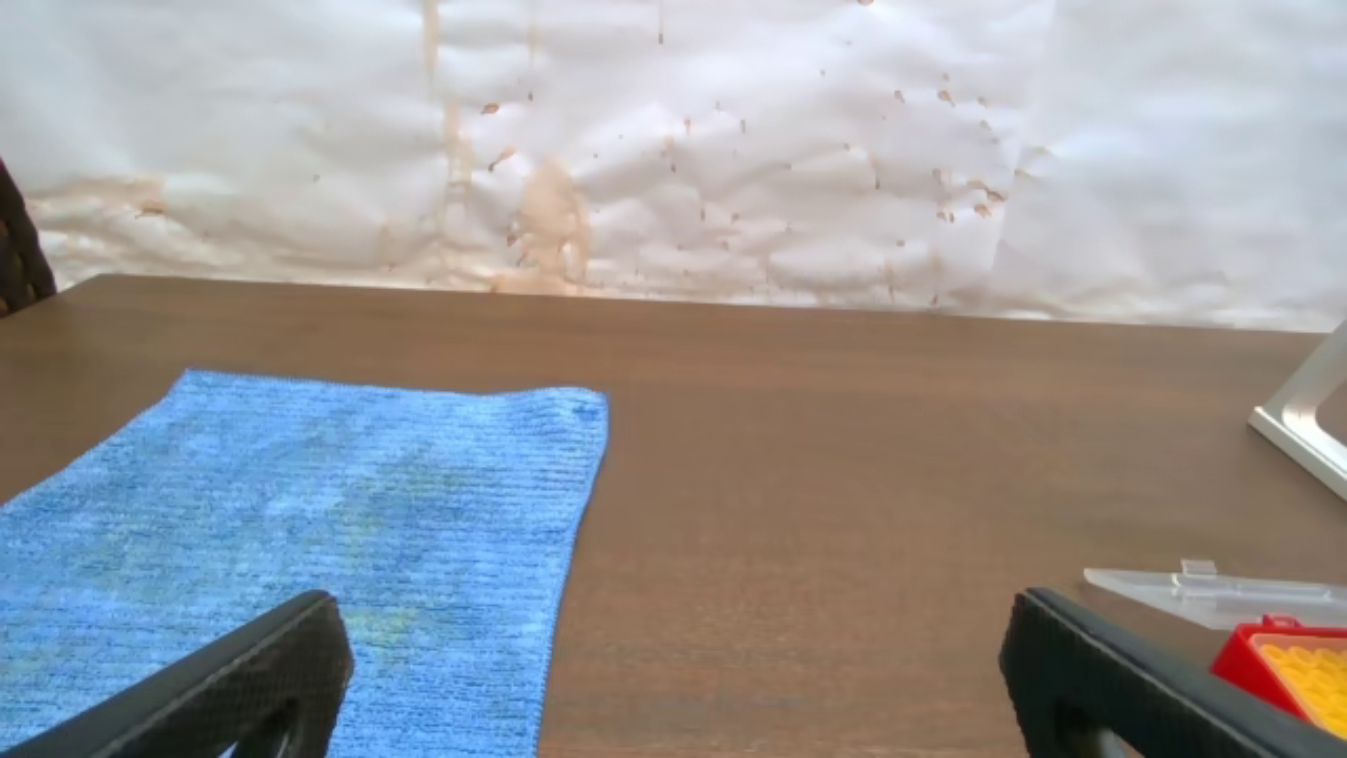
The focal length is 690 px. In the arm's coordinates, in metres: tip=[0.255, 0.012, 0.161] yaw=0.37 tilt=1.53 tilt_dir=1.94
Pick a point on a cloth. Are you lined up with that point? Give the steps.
Cloth: pixel (297, 525)
Where the gripper would land if lowered straight down: below the picture
Error right in the picture ≈ -0.194 m
Error up in the picture ≈ 0.192 m
Picture right, in the arm's axes = (cos(yaw), sin(yaw)) = (cos(0.37), sin(0.37)) = (0.932, 0.362)
Picture up, in the arm's axes = (-sin(yaw), cos(yaw)) = (-0.362, 0.932)
Move = error right × picture right + error up × picture up = -0.194 × (0.932, 0.362) + 0.192 × (-0.362, 0.932) = (-0.250, 0.109) m
New position = tip + move = (0.255, 0.012) + (-0.250, 0.109) = (0.005, 0.121) m
Distance to move = √((-0.250)² + 0.109²) = 0.273 m
Lined up (within 0.02 m)? 0.273 ≥ 0.02, so no
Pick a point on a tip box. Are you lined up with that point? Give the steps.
Tip box: pixel (1284, 664)
Where the gripper would land if lowered straight down: below the picture
Error right in the picture ≈ 0.217 m
Error up in the picture ≈ 0.107 m
Picture right, in the arm's axes = (cos(yaw), sin(yaw)) = (cos(0.37), sin(0.37)) = (0.932, 0.362)
Picture up, in the arm's axes = (-sin(yaw), cos(yaw)) = (-0.362, 0.932)
Move = error right × picture right + error up × picture up = 0.217 × (0.932, 0.362) + 0.107 × (-0.362, 0.932) = (0.164, 0.178) m
New position = tip + move = (0.255, 0.012) + (0.164, 0.178) = (0.419, 0.190) m
Distance to move = √(0.164² + 0.178²) = 0.242 m
Lined up (within 0.02 m)? 0.242 ≥ 0.02, so no
